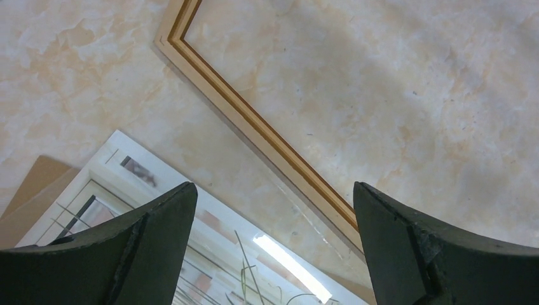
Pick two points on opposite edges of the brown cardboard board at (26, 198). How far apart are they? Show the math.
Actual size ≈ 3.4 cm
Endpoints: (17, 190), (43, 212)
Size in pixels = √((43 − 17)² + (212 − 190)²) = 34 px
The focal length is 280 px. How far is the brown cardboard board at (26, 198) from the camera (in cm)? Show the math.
Depth = focal length × actual size / size in pixels = 280 × 3.4 / 34 = 28.0 cm
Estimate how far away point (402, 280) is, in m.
0.091
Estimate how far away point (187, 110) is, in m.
0.311
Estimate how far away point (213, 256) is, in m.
0.291
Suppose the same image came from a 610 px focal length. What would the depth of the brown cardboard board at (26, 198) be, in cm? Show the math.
Depth = focal length × actual size / size in pixels = 610 × 3.4 / 34 = 61.0 cm
